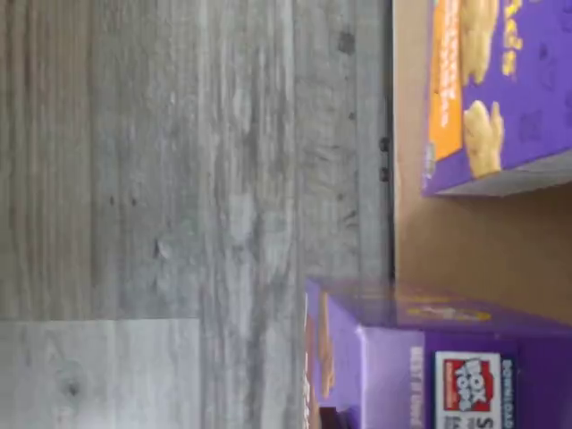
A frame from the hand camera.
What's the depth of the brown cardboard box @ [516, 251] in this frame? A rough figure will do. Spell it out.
three hundred forty-three millimetres
